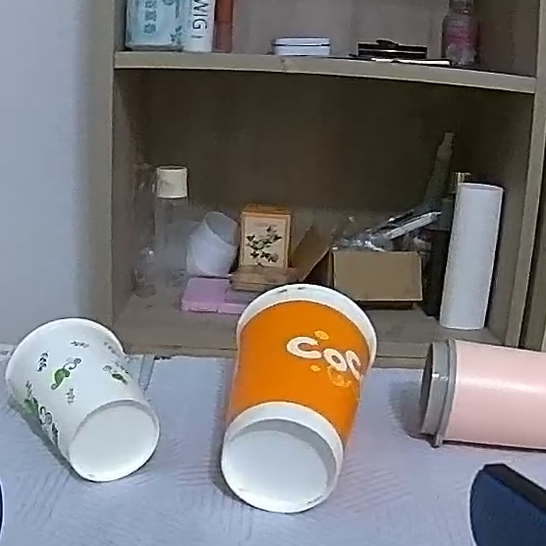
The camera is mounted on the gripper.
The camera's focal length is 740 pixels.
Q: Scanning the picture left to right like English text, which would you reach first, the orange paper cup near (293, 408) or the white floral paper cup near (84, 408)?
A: the white floral paper cup
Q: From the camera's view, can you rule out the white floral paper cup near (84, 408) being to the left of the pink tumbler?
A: no
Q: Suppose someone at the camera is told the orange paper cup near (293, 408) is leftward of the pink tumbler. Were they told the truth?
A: yes
